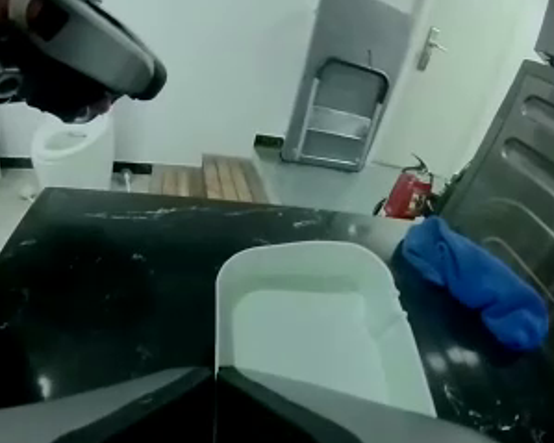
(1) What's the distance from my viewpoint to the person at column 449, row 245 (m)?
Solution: I don't see any person in this image.
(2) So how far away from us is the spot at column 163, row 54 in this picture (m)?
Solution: About 1.45 metres from the camera.
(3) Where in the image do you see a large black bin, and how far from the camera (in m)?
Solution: This image doesn't seem to have a large black bin in it.
